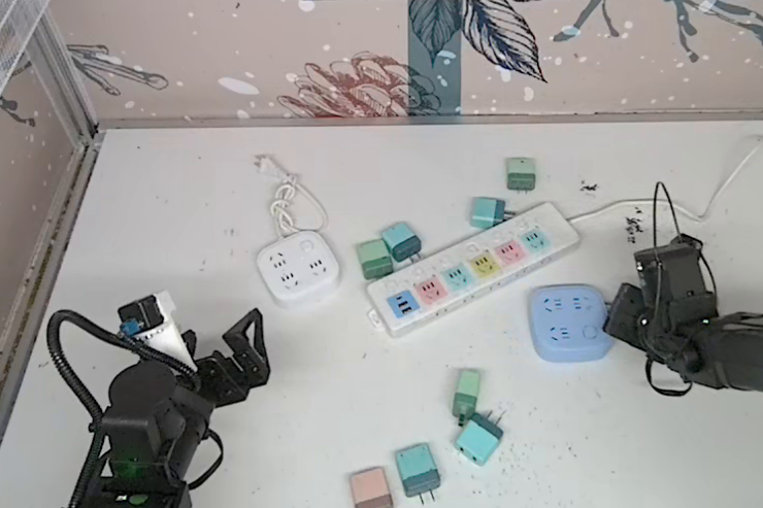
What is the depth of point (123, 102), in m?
1.247
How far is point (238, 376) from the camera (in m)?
0.780
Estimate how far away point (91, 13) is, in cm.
111.6
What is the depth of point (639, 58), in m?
1.201
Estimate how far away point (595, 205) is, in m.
1.104
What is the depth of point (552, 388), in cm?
93.8
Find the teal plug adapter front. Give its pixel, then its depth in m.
(421, 476), 0.846 m
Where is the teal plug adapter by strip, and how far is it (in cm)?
(485, 212), 109.0 cm
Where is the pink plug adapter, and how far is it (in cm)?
(372, 498), 83.3 cm
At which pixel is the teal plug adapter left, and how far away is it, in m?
(403, 244), 1.051 m
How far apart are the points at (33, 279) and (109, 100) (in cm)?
31.5
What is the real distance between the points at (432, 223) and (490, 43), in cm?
30.6
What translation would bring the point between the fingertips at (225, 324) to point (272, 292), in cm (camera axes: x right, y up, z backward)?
2.9, 1.6, -14.5
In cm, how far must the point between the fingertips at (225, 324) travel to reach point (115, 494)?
23.6
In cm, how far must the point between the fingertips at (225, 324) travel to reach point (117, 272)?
27.1
